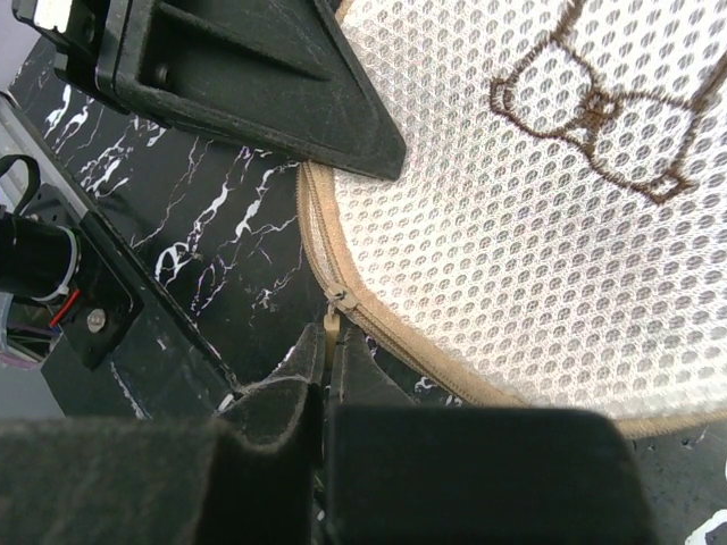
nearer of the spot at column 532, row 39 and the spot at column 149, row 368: The spot at column 532, row 39.
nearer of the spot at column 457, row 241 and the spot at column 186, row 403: The spot at column 457, row 241.
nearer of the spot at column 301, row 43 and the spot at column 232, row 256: The spot at column 301, row 43.
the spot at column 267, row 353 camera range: 12.3 in.
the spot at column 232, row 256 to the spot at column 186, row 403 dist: 4.2 in.
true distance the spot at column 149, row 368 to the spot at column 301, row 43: 11.5 in.
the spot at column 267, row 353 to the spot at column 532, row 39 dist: 9.3 in.
